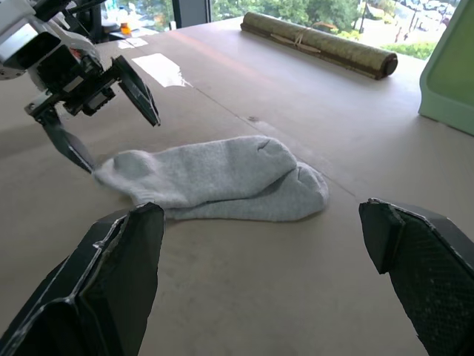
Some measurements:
Q1. the depth at the cloth?
[A] 25.3 cm
[B] 5.6 cm
[C] 11.9 cm
[D] 2.7 cm
A1. [A] 25.3 cm

Q2. What does the cloth measure lengthwise?
[A] 10.3 cm
[B] 20.6 cm
A2. [B] 20.6 cm

